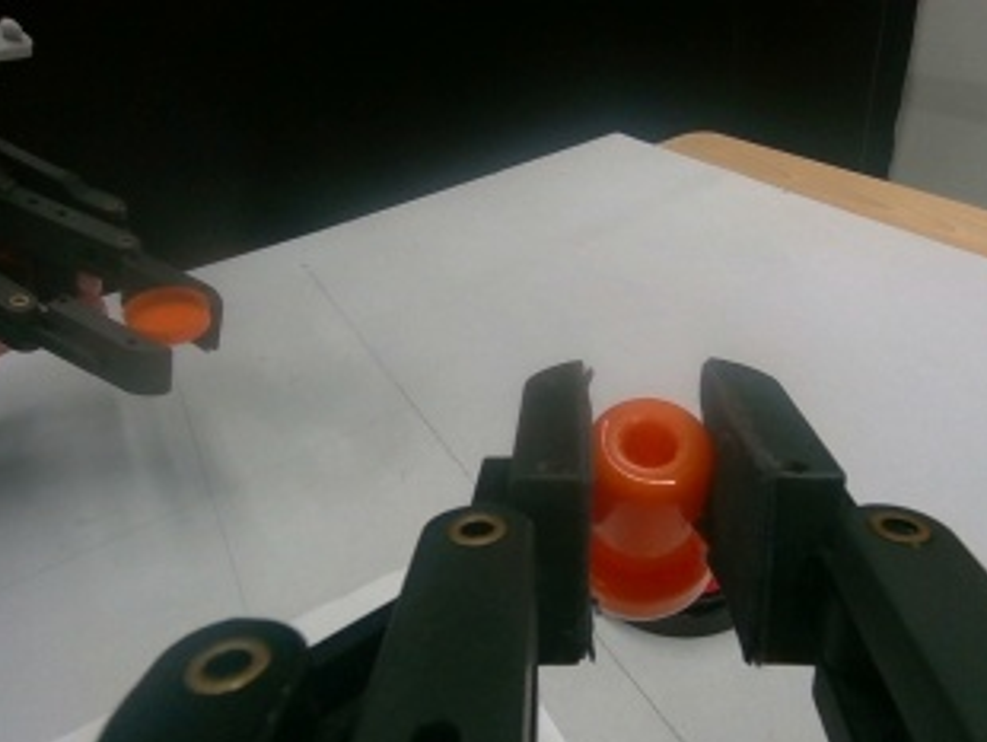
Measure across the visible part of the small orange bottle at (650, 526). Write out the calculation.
Real size ≈ 3.1 cm
Edges: (648, 619), (653, 400)
Size in pixels = sqrt((653 - 648)^2 + (619 - 400)^2) = 219 px
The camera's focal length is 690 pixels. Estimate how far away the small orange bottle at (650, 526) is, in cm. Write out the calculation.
Depth = focal length * real size / size in pixels = 690 * 3.1 / 219 = 9.8 cm
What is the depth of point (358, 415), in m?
0.323
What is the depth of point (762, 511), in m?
0.076
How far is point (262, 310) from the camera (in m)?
0.416
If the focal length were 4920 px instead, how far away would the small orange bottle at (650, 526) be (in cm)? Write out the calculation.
Depth = focal length * real size / size in pixels = 4920 * 3.1 / 219 = 69.6 cm
